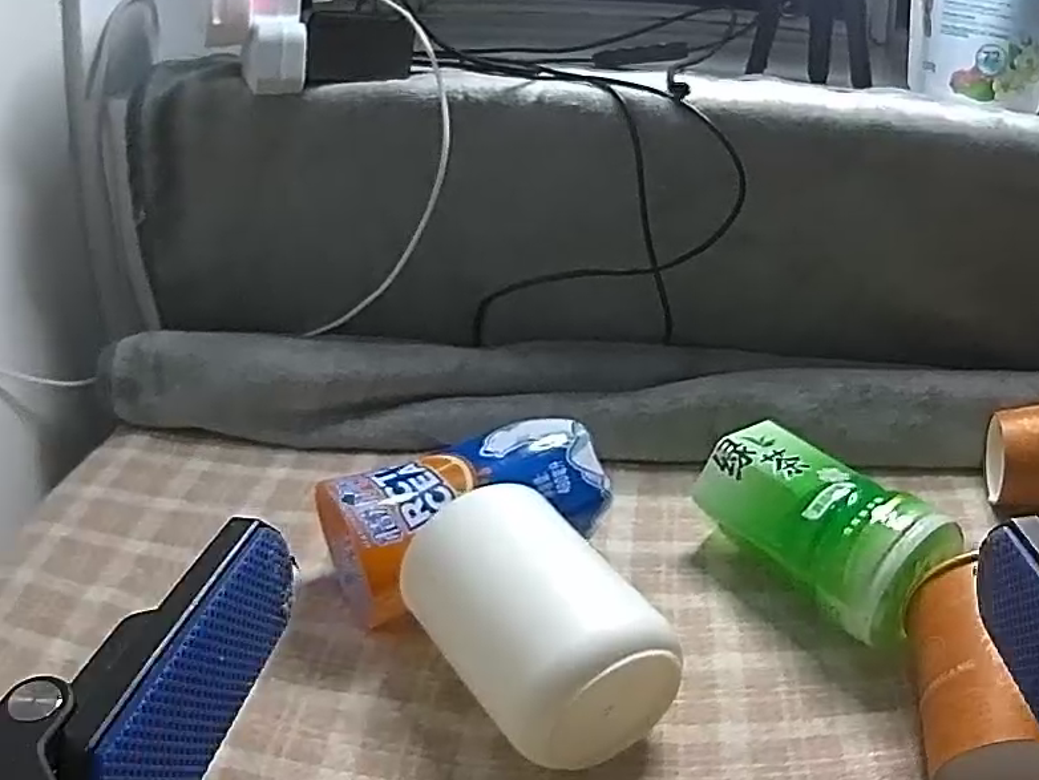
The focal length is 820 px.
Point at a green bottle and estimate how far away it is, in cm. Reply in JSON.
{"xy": [848, 540], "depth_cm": 31.1}
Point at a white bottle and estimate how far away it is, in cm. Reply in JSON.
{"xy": [574, 666], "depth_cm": 23.5}
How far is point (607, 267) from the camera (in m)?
0.45
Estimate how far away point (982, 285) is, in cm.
45.6
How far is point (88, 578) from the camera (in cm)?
30.7
